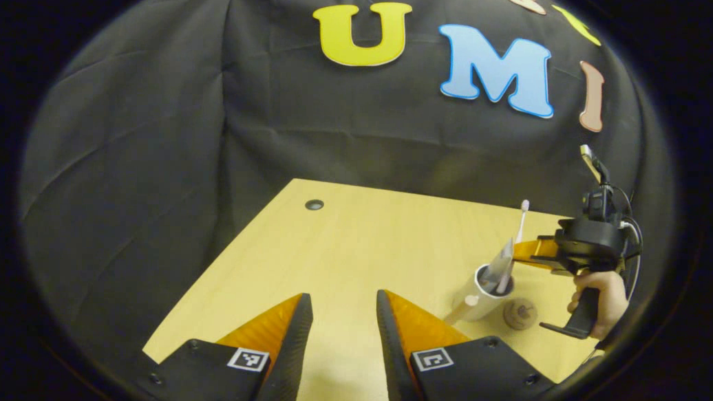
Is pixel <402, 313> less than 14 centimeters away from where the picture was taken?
yes
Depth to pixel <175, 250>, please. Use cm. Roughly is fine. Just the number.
75
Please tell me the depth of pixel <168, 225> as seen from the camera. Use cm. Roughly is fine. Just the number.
71
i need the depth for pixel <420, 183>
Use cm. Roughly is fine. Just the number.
83
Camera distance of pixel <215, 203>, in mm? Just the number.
981
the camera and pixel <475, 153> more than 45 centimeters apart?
yes
